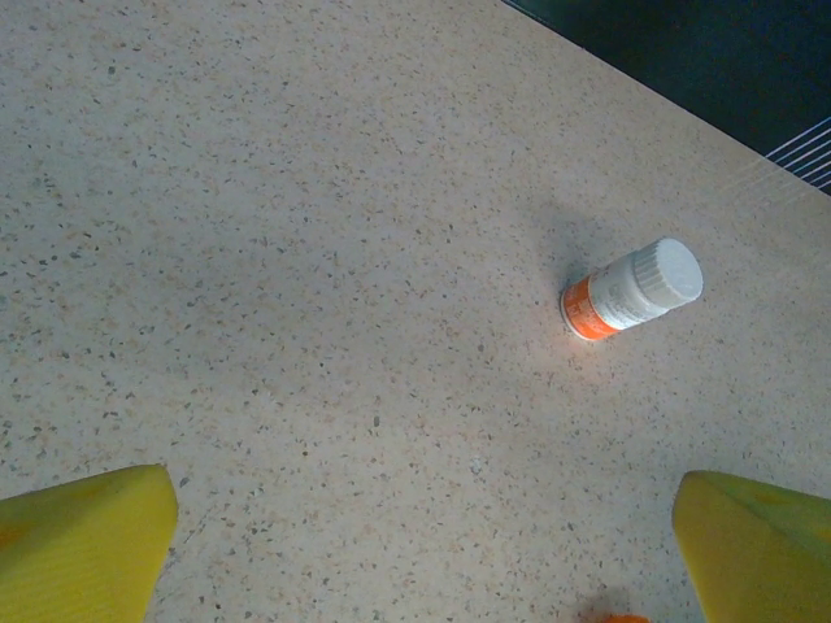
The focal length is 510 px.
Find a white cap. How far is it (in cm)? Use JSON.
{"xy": [668, 271], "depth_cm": 29.3}
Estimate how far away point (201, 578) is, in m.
0.207
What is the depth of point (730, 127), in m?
0.583
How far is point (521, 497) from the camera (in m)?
0.291
